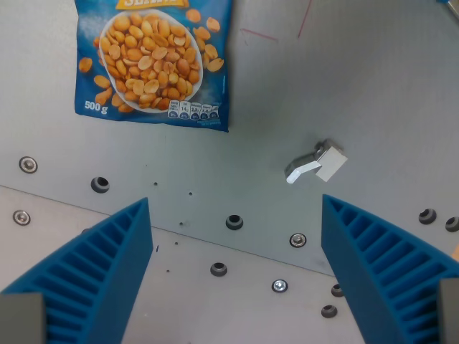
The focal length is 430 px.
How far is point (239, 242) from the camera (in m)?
0.449
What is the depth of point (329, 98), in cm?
39.4
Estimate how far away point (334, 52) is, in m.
0.379
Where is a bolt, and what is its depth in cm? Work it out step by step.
Location: (28, 163)
Edges: (19, 165), (37, 165)
Span in the image = 37 - 19 = 18 px
Real span ≈ 1.8 cm
Depth = focal length * real span / span in the image = 430 * 1.8 / 18 = 43.0 cm
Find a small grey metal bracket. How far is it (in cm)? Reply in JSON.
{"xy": [317, 165], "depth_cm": 39.8}
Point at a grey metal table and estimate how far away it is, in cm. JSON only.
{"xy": [374, 86], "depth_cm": 39.1}
